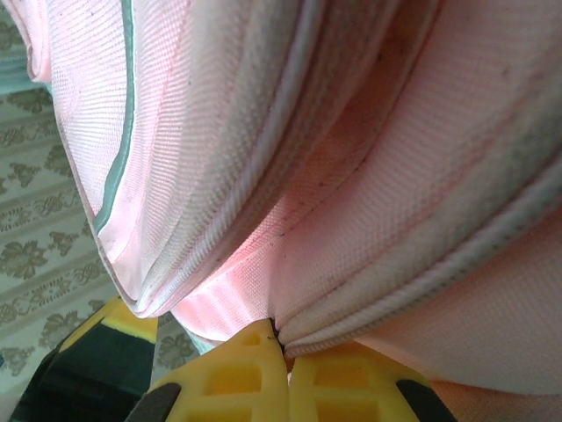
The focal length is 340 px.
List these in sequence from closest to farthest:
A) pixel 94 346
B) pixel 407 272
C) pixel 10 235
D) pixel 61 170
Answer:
pixel 407 272
pixel 94 346
pixel 10 235
pixel 61 170

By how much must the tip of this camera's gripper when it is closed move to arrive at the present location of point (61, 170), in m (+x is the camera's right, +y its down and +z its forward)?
(-0.422, -0.111, 0.552)

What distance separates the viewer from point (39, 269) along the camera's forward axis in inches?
22.99

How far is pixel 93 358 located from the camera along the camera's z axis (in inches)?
7.79

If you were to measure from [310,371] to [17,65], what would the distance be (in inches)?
31.56

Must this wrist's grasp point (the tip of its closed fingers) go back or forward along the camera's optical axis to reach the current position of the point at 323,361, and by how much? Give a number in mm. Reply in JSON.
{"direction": "back", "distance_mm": 23}

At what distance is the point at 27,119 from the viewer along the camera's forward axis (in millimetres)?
638

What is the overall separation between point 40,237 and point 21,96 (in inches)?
10.93

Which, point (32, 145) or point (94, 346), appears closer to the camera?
point (94, 346)

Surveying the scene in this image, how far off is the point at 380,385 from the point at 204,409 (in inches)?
1.22

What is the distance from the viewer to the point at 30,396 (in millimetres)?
184

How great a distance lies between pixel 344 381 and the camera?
6.4 centimetres

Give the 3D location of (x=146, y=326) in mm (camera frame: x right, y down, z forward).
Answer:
(-87, 73, 216)

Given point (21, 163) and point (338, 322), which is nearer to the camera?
point (338, 322)

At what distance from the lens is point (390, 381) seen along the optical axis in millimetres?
62

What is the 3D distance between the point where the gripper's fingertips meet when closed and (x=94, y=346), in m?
0.16

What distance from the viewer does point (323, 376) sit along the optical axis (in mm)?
66

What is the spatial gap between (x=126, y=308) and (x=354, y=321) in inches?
7.54

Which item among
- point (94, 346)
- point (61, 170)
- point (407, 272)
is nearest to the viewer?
point (407, 272)

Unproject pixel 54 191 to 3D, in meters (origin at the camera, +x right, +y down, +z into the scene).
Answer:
(-0.424, -0.036, 0.629)

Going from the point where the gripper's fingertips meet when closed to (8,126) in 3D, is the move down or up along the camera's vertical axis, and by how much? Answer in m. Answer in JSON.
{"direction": "up", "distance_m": 0.190}

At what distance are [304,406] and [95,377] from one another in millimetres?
193

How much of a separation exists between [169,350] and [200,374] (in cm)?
67.3

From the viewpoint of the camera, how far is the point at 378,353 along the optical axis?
7.2cm

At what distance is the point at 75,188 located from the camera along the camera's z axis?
649 millimetres

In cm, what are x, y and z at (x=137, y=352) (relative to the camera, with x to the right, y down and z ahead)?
(-9.1, 8.8, 21.1)

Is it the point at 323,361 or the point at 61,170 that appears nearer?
the point at 323,361
